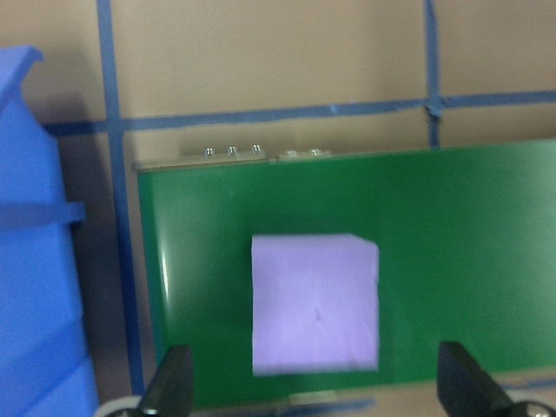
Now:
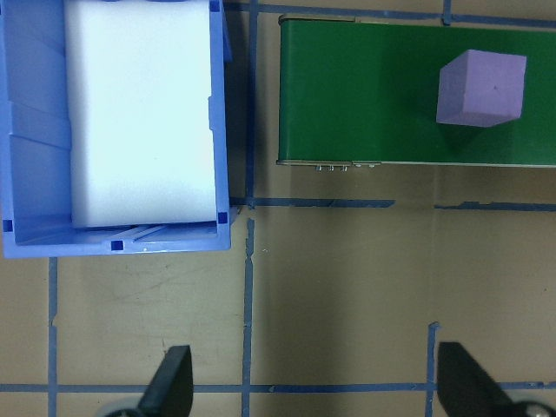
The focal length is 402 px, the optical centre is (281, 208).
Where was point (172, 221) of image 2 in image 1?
out of view
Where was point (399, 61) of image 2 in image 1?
[352, 223]
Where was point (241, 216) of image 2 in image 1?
out of view
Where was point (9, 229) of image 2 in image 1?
out of view
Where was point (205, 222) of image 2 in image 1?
out of view
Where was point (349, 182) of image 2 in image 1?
hidden
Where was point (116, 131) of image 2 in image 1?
out of view
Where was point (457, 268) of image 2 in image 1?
out of view
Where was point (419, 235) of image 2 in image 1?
out of view
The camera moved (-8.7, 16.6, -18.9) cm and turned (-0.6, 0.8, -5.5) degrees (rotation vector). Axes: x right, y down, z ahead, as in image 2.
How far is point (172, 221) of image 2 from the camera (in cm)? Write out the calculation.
Same point in image 1: out of view, so can't triangulate
Estimated depth ≈ 45.5 cm
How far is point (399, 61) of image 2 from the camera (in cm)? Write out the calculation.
Same point in image 1: (352, 223)
Lens distortion: small
With the camera's turn undone = (352, 223) rotated by (0.6, -0.8, 5.5) degrees = (345, 225)
Shift in y = 225 - 61 = 164 px
Pixels from centre = 225 - 208 = 17 px
Depth = (focal length * move down - pixels from centre * move ahead) / shift = (402 * 16.6 - 17 * (-18.9)) / 164 = (6673.2 - (-321.3)) / 164 = 6994.5 / 164 = 42.6 cm
